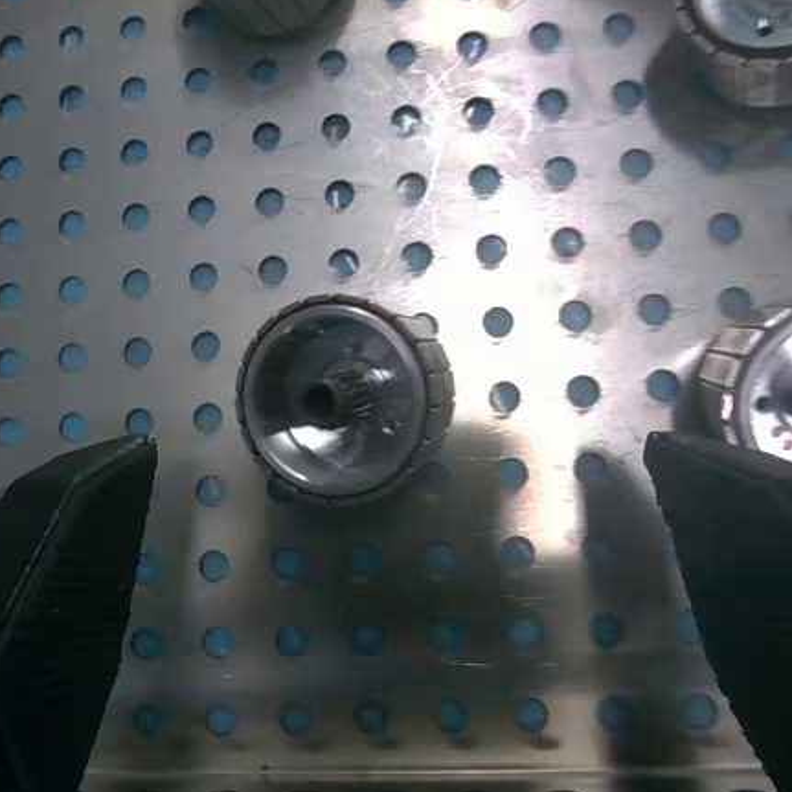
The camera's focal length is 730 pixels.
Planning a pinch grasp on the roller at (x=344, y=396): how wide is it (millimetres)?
about 36 millimetres
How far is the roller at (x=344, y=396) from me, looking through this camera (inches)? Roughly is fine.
about 5 inches
